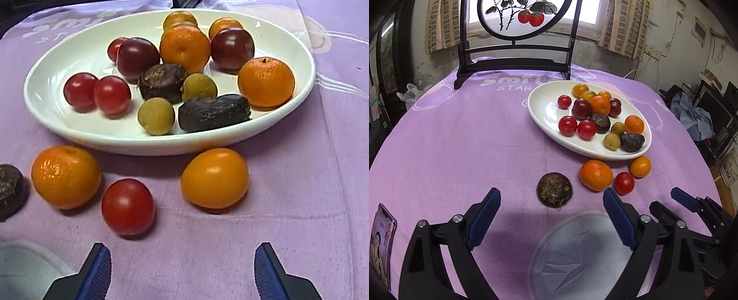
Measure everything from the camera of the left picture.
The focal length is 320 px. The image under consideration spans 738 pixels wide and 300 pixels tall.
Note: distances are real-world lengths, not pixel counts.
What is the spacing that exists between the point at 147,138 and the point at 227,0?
0.37m

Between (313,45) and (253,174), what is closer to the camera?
(253,174)

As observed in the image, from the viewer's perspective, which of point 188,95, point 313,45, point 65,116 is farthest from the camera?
point 313,45

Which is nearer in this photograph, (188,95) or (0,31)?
(188,95)

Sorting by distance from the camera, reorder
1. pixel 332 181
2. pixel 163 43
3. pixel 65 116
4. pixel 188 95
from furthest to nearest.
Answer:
pixel 163 43
pixel 65 116
pixel 188 95
pixel 332 181

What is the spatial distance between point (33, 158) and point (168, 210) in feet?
0.39

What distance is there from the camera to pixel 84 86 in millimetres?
242

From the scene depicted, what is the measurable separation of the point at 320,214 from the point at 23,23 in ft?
1.93

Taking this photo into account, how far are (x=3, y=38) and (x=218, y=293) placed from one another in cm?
54.6

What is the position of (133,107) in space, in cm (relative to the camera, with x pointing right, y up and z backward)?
(-4.2, 3.5, -25.6)

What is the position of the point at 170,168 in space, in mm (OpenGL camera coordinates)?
(-9, -12, -212)

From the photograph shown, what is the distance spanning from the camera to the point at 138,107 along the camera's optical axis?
0.836 feet

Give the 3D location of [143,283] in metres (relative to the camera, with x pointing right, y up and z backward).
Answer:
(-0.021, -0.068, -0.152)

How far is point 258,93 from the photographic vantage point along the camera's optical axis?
228 millimetres

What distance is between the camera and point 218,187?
17.1 centimetres

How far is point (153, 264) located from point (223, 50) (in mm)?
196

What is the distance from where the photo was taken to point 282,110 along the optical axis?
194 millimetres

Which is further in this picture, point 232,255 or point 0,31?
point 0,31

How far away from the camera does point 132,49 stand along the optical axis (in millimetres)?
266

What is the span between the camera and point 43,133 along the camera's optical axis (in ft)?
0.81

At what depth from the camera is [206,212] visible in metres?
0.18

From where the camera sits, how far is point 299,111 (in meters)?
0.25

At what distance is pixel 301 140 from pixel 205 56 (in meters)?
0.11
